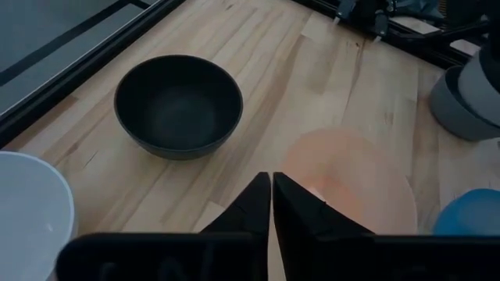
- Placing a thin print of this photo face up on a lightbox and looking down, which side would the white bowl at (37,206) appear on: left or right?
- Left.
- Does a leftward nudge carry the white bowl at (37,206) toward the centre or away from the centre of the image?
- Away from the centre.
